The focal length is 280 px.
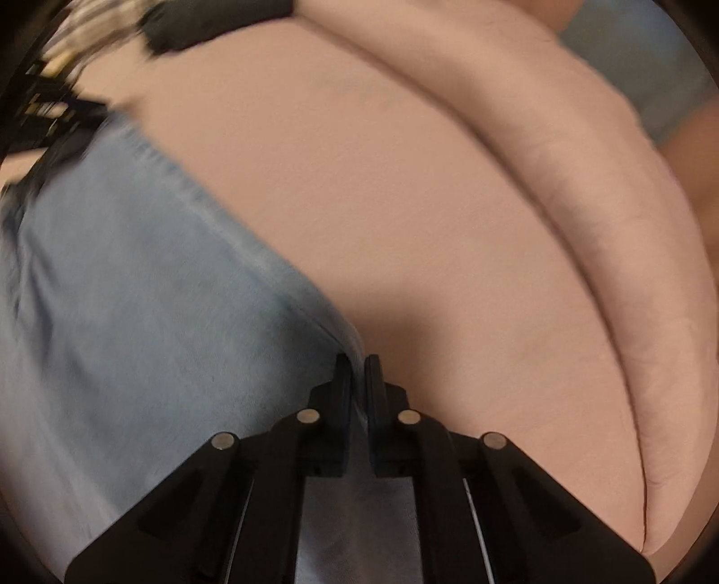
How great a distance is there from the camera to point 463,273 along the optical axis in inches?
6.96

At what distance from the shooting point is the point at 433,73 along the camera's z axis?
0.607 feet

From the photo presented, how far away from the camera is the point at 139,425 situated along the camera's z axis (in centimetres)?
10.5

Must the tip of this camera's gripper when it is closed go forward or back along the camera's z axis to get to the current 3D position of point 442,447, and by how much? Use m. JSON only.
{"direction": "back", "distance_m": 0.067}

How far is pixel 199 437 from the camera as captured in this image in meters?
0.111

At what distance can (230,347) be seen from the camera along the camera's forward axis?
134 mm

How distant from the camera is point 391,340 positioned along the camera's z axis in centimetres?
15.6

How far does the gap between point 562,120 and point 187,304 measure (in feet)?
1.052

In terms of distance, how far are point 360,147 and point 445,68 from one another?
117 mm

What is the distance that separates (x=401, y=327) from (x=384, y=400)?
76 mm

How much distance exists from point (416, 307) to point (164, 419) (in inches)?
6.36

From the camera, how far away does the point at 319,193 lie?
0.177 meters

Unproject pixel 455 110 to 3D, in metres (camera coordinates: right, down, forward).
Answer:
(0.089, -0.169, 0.202)

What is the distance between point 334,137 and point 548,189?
0.178 m

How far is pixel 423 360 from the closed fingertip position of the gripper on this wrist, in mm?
45

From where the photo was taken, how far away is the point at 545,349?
16.7 cm

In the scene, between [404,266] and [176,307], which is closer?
[176,307]

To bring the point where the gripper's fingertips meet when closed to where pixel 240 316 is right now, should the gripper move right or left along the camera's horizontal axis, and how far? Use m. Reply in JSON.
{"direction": "left", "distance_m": 0.065}

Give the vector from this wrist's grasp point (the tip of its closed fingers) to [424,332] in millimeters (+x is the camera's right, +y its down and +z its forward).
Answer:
(38, -13, 31)

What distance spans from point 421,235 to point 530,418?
0.151 metres

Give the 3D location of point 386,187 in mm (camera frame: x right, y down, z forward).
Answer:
(20, -76, 187)

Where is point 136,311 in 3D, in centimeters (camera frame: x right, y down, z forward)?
(-13.4, 1.1, 12.7)

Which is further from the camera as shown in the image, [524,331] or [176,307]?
[524,331]

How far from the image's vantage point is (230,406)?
12.2 centimetres

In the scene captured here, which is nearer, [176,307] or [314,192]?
[176,307]
